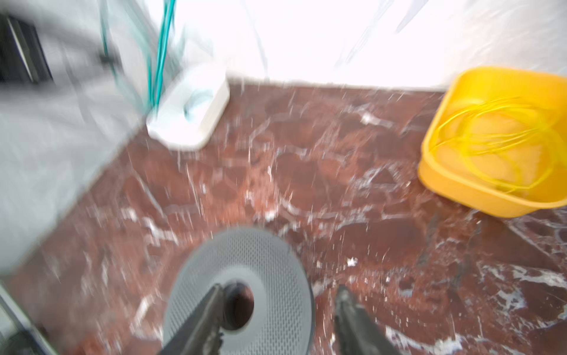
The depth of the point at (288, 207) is 15 inches.
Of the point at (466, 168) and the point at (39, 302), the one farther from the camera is the point at (39, 302).
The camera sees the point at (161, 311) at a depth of 14 inches.
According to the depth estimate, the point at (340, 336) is 3 inches from the camera.
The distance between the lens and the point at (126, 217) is 19 inches.
